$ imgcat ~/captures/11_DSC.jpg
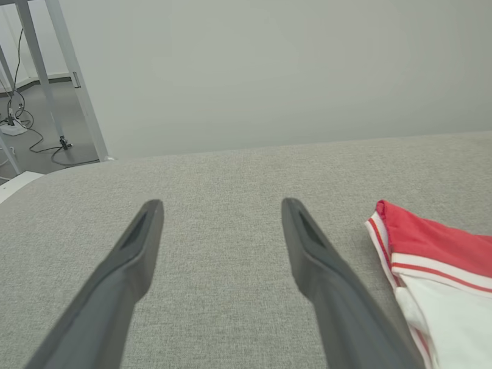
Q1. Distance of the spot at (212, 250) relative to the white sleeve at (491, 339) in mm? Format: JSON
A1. {"value_mm": 191}

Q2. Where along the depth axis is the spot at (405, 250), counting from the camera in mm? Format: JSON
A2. {"value_mm": 227}

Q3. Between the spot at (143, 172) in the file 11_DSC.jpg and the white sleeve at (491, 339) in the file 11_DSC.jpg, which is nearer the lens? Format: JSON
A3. {"value": "white sleeve at (491, 339) in the file 11_DSC.jpg"}

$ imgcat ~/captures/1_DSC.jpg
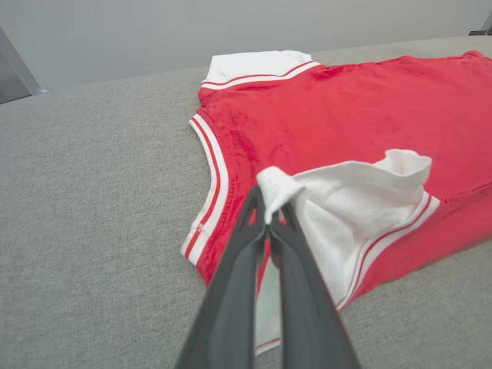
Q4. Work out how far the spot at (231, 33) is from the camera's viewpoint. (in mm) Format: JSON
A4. {"value_mm": 489}

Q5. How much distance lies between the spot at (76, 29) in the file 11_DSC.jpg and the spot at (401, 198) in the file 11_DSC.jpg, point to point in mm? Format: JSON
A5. {"value_mm": 522}

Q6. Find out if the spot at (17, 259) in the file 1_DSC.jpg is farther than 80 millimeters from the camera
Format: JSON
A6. {"value": true}

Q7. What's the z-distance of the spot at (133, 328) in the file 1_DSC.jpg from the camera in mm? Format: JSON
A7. {"value_mm": 151}

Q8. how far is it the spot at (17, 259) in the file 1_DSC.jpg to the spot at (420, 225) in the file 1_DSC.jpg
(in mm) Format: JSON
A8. {"value_mm": 286}

